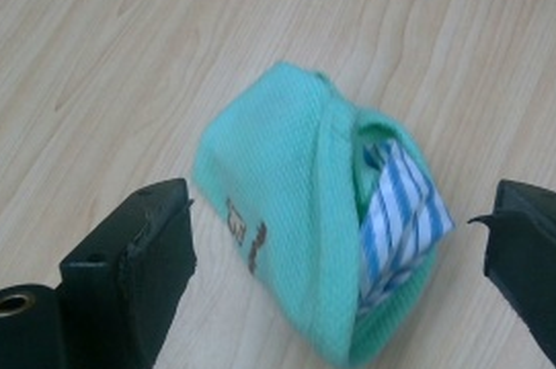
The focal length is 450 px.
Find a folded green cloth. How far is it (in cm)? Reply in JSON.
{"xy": [314, 224], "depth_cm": 17.4}
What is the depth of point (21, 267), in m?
0.252
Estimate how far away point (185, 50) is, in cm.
27.4
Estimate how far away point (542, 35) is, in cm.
23.0
